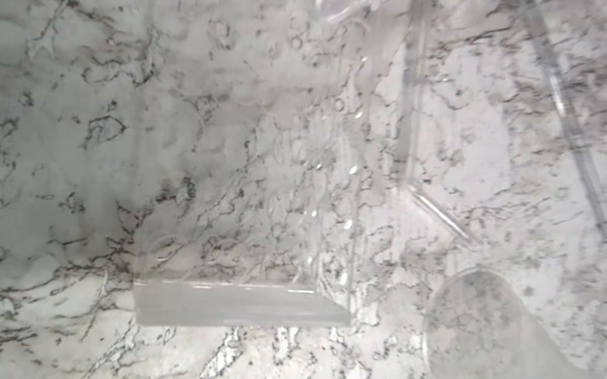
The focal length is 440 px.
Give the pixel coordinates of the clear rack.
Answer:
(242, 194)

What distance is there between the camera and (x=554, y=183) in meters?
0.249

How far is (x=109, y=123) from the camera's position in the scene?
156 mm

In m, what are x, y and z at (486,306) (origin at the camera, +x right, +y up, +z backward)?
(0.088, -0.055, -0.235)

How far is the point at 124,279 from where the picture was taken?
0.527 feet

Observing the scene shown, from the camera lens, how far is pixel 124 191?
0.159 meters

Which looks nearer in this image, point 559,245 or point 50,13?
point 50,13

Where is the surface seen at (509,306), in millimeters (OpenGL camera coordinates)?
(101, -55, -241)

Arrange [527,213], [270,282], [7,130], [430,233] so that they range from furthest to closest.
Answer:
[527,213] → [430,233] → [270,282] → [7,130]

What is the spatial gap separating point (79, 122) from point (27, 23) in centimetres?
3.6

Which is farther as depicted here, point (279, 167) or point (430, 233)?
point (430, 233)

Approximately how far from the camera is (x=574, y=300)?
26.0cm

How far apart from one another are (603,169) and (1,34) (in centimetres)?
29.3

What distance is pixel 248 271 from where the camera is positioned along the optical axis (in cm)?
18.1

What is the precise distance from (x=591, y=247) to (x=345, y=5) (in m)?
0.183

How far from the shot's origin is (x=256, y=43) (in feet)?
0.583

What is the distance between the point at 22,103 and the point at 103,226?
0.049 meters

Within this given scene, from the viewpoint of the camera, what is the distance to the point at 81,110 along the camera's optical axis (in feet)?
0.495
